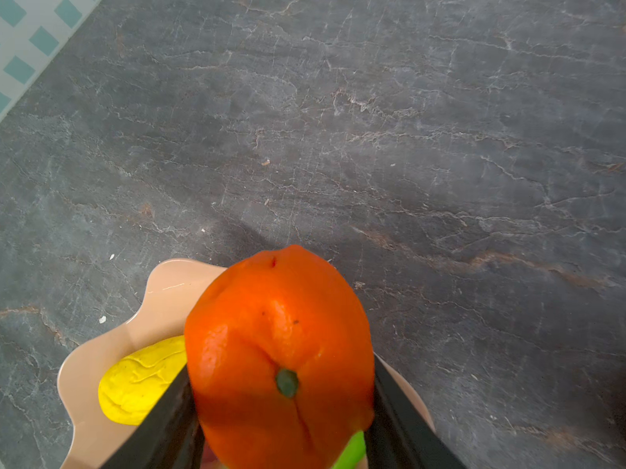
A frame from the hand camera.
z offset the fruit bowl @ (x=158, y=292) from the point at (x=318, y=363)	11.5 cm.
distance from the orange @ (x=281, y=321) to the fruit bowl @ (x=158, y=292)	16.1 cm.
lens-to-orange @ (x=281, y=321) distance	7.6 cm.
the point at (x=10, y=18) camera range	33.5 cm.
